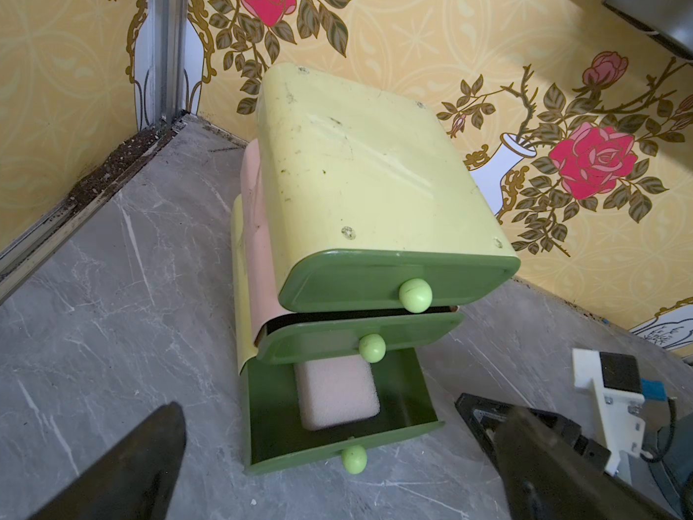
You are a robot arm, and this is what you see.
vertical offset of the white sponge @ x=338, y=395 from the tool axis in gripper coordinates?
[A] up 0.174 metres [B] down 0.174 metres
[B]
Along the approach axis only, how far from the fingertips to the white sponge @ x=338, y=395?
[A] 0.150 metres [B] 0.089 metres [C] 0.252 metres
[A]
